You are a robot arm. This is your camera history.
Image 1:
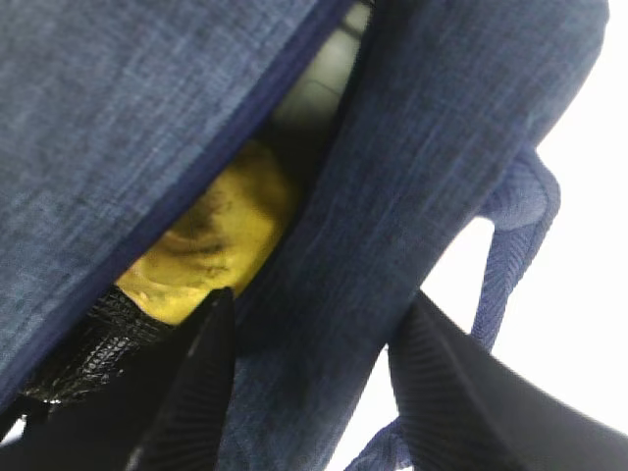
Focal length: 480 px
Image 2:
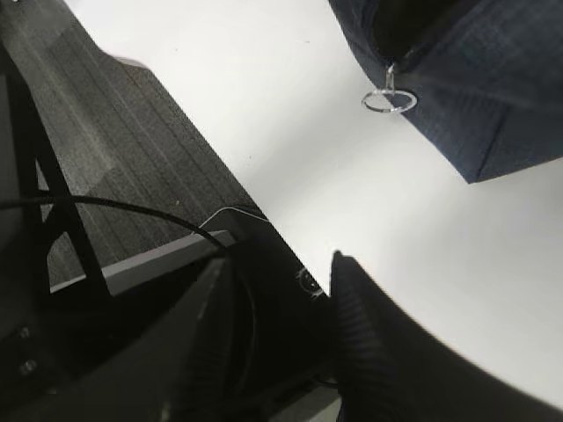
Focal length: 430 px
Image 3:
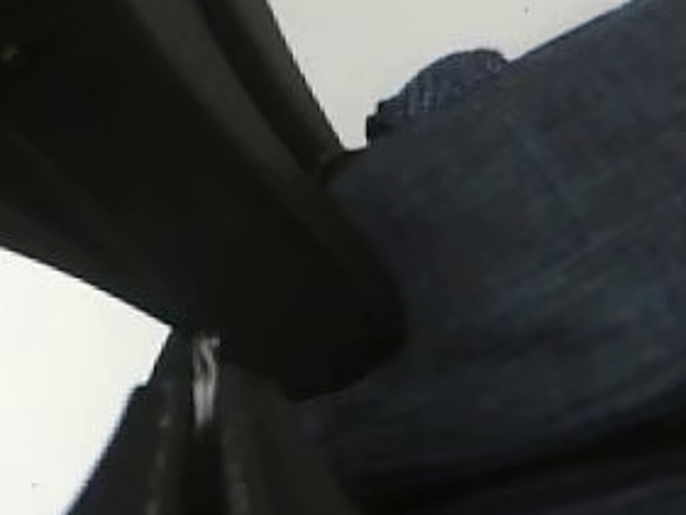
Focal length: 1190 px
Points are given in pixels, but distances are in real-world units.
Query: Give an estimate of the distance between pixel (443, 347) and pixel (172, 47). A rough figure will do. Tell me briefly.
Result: Straight-line distance, pixel (443, 347) to pixel (172, 47): 5 cm.
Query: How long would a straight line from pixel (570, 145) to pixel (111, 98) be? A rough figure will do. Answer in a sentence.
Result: The distance of pixel (570, 145) from pixel (111, 98) is about 6 cm.
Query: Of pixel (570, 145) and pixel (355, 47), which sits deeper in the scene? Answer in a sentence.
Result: In terms of distance to the camera, between pixel (570, 145) and pixel (355, 47) the larger belongs to pixel (355, 47).
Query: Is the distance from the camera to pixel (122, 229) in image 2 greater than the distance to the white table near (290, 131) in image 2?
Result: yes
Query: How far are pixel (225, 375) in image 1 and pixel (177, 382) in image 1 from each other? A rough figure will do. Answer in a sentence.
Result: The distance from pixel (225, 375) in image 1 to pixel (177, 382) in image 1 is 3 cm.
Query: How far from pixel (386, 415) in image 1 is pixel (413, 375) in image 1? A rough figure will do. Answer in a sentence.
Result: The distance of pixel (413, 375) in image 1 from pixel (386, 415) in image 1 is about 16 cm.
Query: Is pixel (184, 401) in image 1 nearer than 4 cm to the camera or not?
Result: no
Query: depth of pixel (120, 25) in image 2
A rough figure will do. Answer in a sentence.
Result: Relative to the camera, pixel (120, 25) in image 2 sits at a depth of 40 cm.
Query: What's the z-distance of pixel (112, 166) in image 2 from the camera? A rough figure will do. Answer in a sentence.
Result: Along the camera's viewing axis, pixel (112, 166) in image 2 is 130 cm out.
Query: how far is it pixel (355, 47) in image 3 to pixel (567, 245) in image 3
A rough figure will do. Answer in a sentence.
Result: Measured point to point, pixel (355, 47) in image 3 and pixel (567, 245) in image 3 are 30 cm apart.
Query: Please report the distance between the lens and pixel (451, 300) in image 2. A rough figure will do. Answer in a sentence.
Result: The distance from the camera to pixel (451, 300) in image 2 is 27 cm.
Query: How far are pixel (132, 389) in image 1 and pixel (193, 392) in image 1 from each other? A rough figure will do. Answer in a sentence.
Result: The Euclidean distance from pixel (132, 389) in image 1 to pixel (193, 392) in image 1 measures 1 cm.
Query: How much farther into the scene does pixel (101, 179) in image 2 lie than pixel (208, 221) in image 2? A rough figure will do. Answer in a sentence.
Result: Relative to the camera, pixel (101, 179) in image 2 is deeper than pixel (208, 221) in image 2 by 23 cm.
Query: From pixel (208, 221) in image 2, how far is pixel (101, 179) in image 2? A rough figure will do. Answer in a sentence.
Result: Measured point to point, pixel (208, 221) in image 2 and pixel (101, 179) in image 2 are 44 cm apart.
